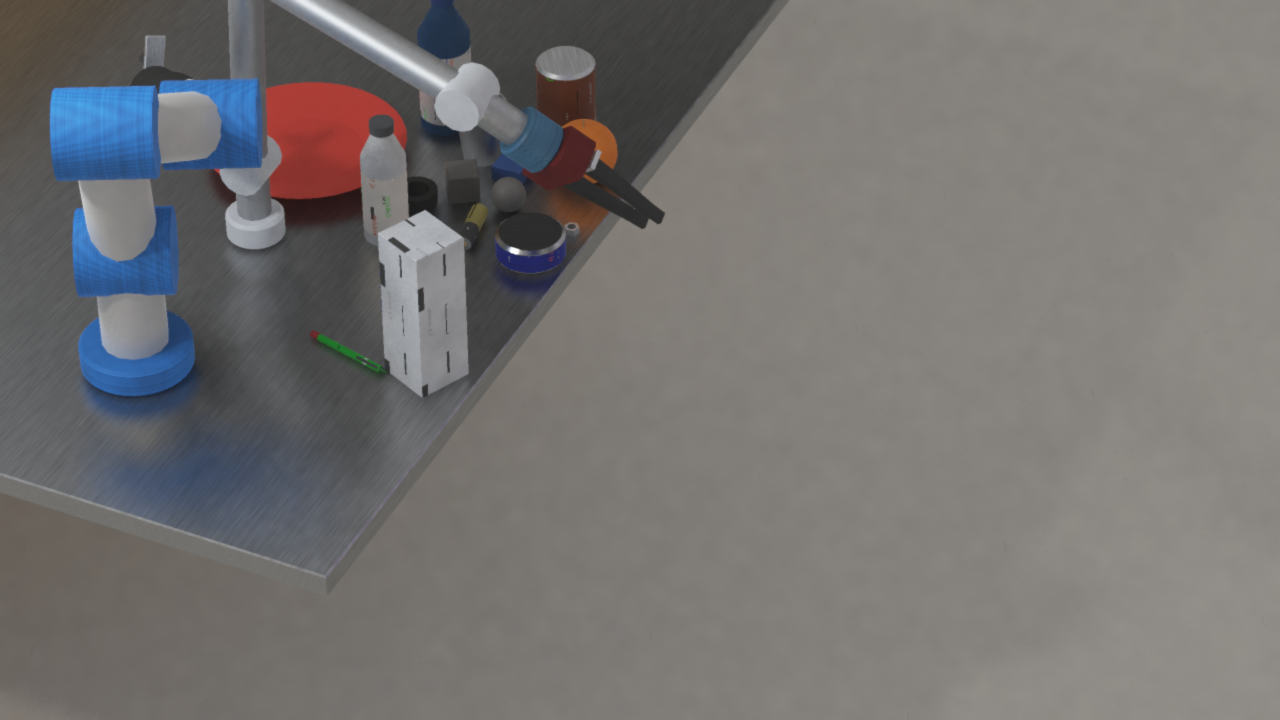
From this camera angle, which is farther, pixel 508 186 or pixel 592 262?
pixel 592 262

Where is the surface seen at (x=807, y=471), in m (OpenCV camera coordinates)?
(0.243, 0.162, 5.303)

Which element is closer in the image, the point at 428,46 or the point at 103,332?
the point at 103,332

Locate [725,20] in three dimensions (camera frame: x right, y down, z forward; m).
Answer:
(0.112, -0.445, 4.802)

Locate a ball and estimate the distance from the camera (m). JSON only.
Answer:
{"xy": [508, 194], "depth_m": 4.440}

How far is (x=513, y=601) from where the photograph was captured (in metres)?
5.083

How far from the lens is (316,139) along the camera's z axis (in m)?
4.582

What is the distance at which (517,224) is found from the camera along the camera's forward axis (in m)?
4.391

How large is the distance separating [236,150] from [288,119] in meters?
0.524

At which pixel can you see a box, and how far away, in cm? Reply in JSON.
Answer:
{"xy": [423, 303], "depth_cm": 410.8}

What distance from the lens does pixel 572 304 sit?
5610mm

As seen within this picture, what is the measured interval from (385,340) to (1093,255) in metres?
1.818

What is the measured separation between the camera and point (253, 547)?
13.081 ft

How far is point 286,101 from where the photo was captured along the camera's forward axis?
463.1cm

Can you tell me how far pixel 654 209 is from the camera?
416.1 cm

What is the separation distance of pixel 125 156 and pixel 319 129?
2.284 ft

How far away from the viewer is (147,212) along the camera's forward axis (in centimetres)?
405.2

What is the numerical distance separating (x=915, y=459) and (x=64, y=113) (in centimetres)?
178.4

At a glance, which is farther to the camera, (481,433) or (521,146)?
(481,433)
